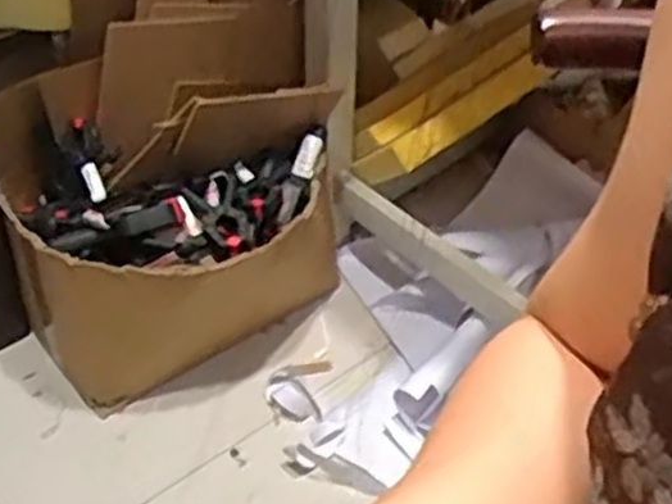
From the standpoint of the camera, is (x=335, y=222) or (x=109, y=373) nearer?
(x=109, y=373)

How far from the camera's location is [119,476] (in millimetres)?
1213

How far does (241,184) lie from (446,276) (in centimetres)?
35.4

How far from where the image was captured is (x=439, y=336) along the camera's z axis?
1.329 m

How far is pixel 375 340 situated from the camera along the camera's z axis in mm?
1354

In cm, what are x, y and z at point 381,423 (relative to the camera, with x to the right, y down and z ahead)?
(6.0, 22.8, 125.2)

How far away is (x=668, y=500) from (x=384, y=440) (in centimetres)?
99.3

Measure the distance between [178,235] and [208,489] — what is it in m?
0.327

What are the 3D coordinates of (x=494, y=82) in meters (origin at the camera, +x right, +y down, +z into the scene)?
(0.223, -0.240, 1.358)

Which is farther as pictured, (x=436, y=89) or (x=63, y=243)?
(x=436, y=89)

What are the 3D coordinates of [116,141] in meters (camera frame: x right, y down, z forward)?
(-0.291, -0.146, 1.221)

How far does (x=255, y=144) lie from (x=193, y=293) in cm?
22.7

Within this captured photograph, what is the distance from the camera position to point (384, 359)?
4.352 feet

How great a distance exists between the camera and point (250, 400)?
1291mm

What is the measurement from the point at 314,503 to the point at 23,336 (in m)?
0.514

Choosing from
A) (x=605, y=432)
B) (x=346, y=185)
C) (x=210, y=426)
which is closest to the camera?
(x=605, y=432)

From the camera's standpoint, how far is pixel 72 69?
118.8 centimetres

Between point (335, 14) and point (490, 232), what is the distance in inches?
16.53

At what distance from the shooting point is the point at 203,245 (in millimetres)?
1155

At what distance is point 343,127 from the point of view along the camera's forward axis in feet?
4.299

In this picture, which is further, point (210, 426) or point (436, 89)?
point (436, 89)

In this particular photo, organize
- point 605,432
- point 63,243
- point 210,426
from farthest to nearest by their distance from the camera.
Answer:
point 210,426 → point 63,243 → point 605,432

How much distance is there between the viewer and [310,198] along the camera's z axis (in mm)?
1243
